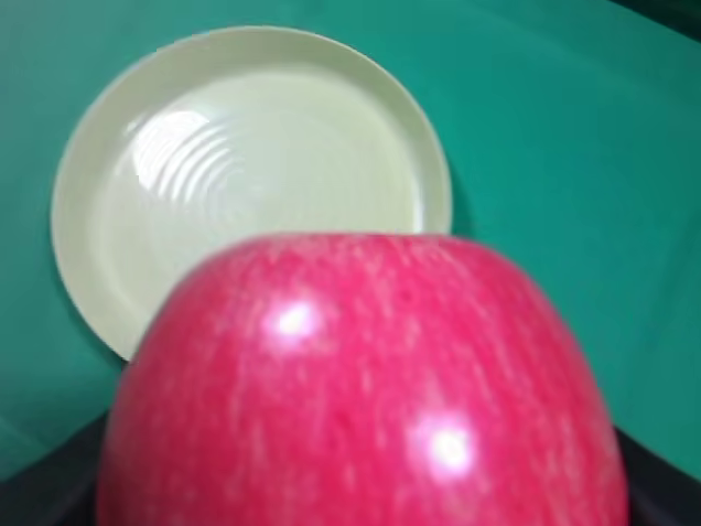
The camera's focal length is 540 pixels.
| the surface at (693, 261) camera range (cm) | 26 |
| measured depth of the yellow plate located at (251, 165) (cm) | 27 |
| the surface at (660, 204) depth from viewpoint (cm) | 27 |
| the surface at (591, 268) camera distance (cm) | 26 |
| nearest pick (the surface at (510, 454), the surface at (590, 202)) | surface at (510, 454) |
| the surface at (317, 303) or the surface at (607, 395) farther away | surface at (607, 395) |
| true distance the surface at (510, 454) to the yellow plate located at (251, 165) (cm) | 23 |
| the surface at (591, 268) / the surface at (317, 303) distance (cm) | 22 |
